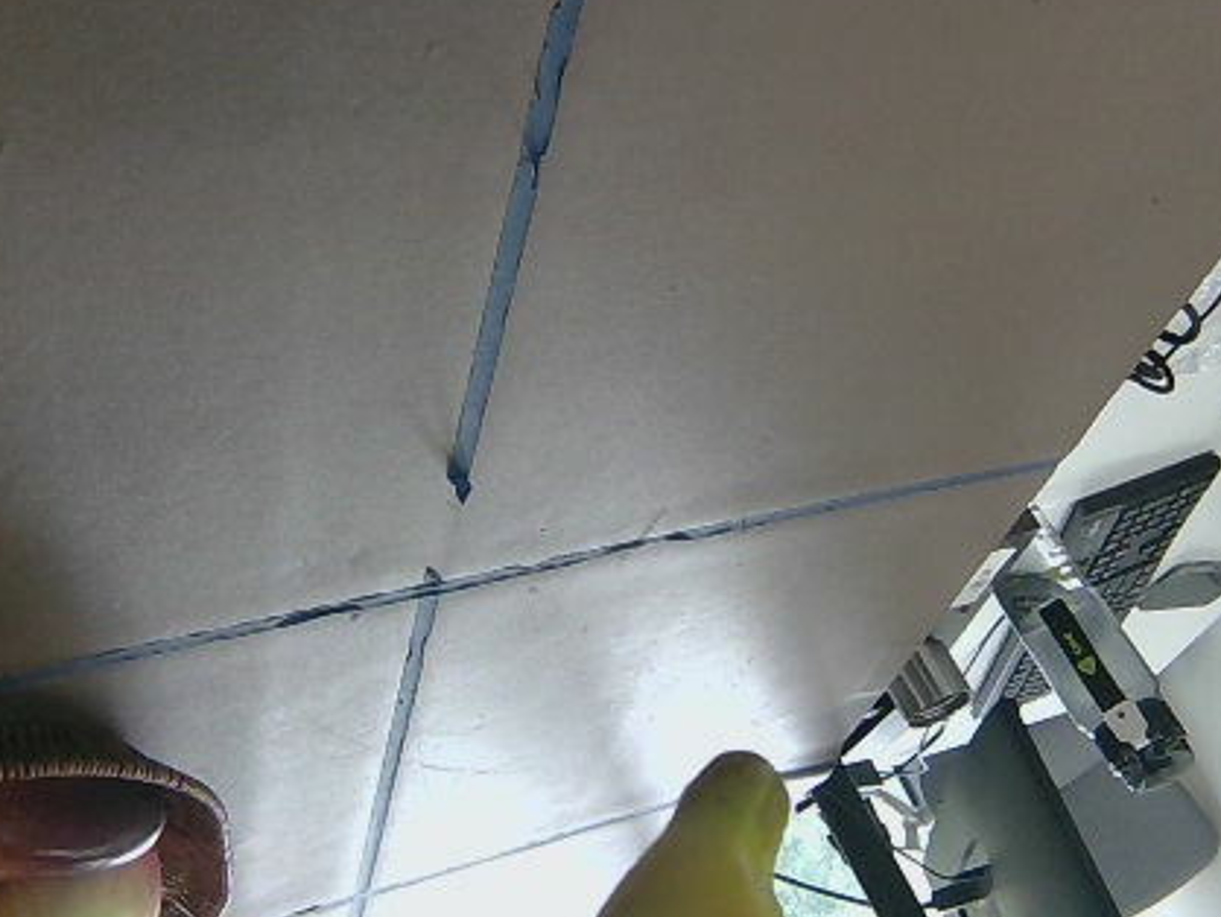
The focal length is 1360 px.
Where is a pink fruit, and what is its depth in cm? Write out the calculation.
Position in the image: (33, 827)
Endpoints: (11, 783), (21, 876)
Size in the image = sqrt((21 - 11)^2 + (876 - 783)^2) = 94 px
Actual size ≈ 4.1 cm
Depth = focal length * actual size / size in the image = 1360 * 4.1 / 94 = 59.3 cm
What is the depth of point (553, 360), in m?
0.55
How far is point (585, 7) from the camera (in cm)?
41.6
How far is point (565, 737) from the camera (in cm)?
86.7
